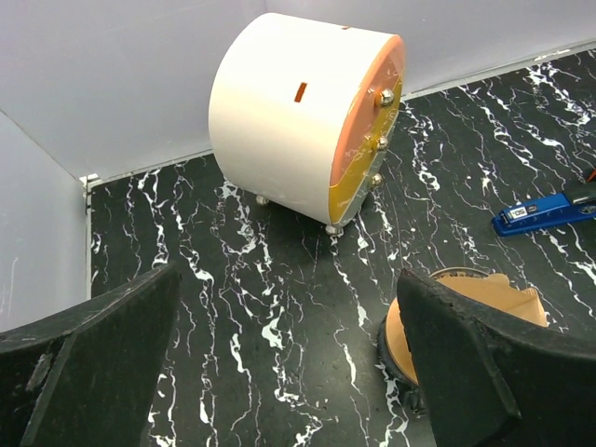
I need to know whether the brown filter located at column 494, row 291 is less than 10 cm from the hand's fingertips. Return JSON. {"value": false}
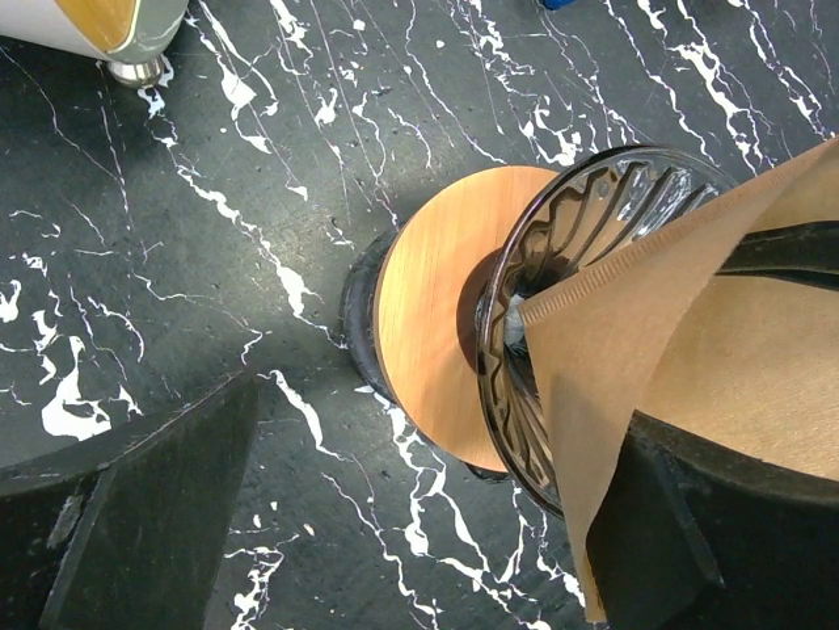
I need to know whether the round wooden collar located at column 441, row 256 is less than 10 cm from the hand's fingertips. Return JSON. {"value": true}
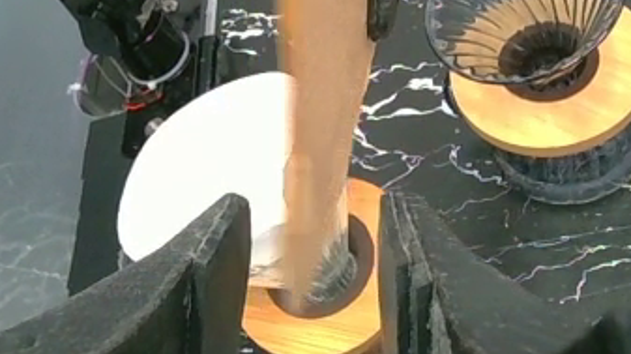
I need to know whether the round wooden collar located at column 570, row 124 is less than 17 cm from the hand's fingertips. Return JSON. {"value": false}
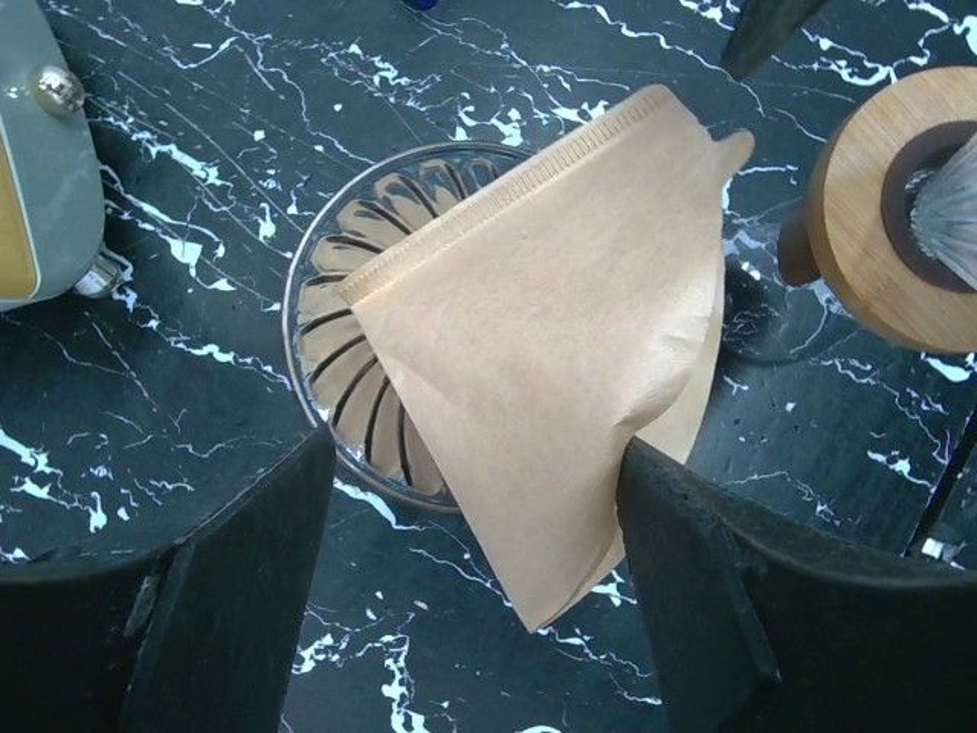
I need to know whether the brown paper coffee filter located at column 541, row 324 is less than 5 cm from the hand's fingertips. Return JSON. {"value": true}
